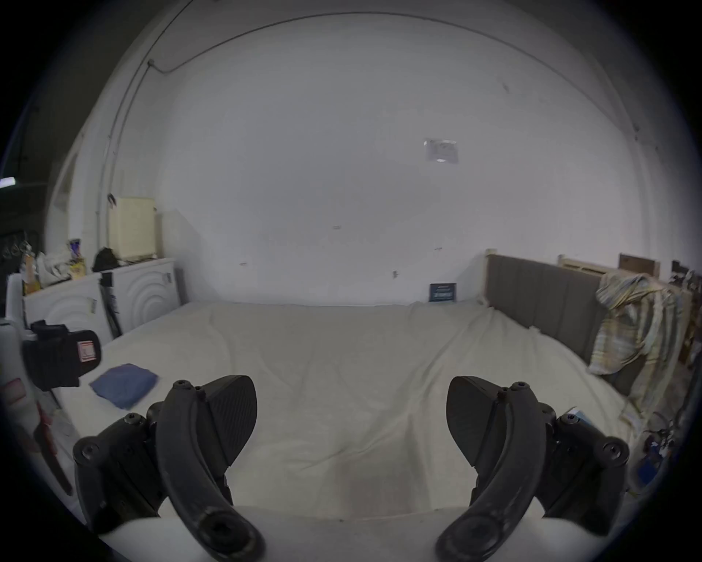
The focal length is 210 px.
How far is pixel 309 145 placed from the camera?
1.098m

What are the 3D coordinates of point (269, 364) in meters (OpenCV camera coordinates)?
(-0.256, 0.262, 0.589)

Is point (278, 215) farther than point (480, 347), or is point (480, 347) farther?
point (278, 215)

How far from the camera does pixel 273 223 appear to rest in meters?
1.207

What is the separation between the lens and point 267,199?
1181 millimetres

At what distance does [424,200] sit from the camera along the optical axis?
1125 millimetres

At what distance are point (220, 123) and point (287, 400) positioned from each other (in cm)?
182.9

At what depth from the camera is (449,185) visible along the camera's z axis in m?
1.093

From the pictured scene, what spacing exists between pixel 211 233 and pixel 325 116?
43.56 inches

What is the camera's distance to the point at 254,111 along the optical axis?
1.050 m

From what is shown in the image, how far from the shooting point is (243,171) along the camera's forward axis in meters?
1.150

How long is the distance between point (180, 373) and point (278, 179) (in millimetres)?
1155

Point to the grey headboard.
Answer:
[546,296]

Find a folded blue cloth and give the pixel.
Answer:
[122,385]

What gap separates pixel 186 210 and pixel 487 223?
216.9 cm

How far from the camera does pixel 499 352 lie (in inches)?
21.73

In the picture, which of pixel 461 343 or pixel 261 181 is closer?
pixel 461 343

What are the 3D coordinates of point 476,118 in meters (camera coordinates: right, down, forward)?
(0.870, -1.127, 0.970)

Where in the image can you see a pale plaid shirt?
(635, 326)

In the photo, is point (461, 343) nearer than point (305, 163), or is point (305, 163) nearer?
point (461, 343)
